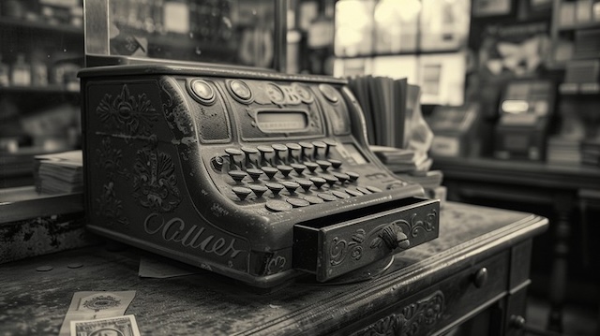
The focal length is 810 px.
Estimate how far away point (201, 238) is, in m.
1.13
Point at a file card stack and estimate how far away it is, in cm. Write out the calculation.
Position in the image: (59, 172)
Opposite edges: (34, 177), (82, 169)
Size in the image = sqrt((82 - 34)^2 + (177 - 169)^2) = 49 px
Real size: about 8.1 cm
Depth = focal length * real size / size in the image = 810 * 8.1 / 49 = 133.9 cm
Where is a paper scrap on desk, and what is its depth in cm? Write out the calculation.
Position in the image: (160, 269)
Opposite edges: (140, 267), (199, 271)
Size in the image = sqrt((199 - 140)^2 + (271 - 267)^2) = 59 px
Real size: about 8.7 cm
Depth = focal length * real size / size in the image = 810 * 8.7 / 59 = 119.4 cm
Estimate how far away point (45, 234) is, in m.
1.28
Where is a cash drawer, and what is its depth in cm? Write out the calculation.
Position in the image: (363, 235)
Opposite edges: (293, 255), (438, 212)
Size in the image = sqrt((438 - 293)^2 + (255 - 212)^2) = 151 px
Real size: about 21.0 cm
Depth = focal length * real size / size in the image = 810 * 21.0 / 151 = 112.6 cm
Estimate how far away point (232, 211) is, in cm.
108.9
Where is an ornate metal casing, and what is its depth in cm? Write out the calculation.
Position in the image: (243, 173)
Opposite edges: (82, 128), (437, 224)
Size in the image = sqrt((437 - 82)^2 + (224 - 128)^2) = 368 px
Real size: about 54.0 cm
Depth = focal length * real size / size in the image = 810 * 54.0 / 368 = 118.9 cm
